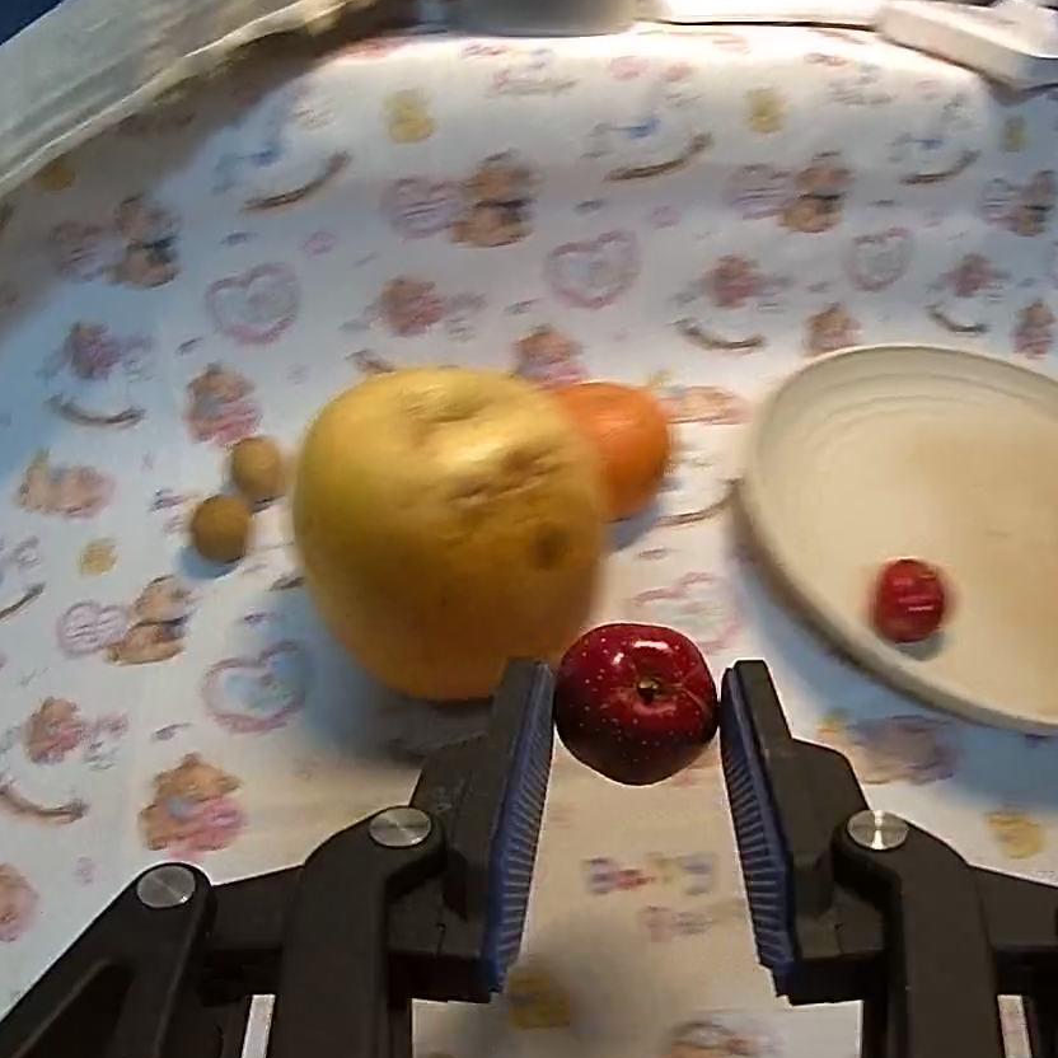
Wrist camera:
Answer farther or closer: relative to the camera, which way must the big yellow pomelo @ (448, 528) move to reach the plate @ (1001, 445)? farther
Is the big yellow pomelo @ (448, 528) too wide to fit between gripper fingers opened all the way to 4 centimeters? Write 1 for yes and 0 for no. 1
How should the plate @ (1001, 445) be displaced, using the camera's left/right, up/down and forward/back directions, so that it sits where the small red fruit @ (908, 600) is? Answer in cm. left 7.4, then down 5.0, then back 8.3
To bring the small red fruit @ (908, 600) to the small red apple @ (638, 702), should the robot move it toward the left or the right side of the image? left
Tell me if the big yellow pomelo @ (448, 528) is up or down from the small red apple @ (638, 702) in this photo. up
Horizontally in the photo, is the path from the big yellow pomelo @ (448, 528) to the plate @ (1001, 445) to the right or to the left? right
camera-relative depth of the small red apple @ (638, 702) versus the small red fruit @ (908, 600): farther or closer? closer
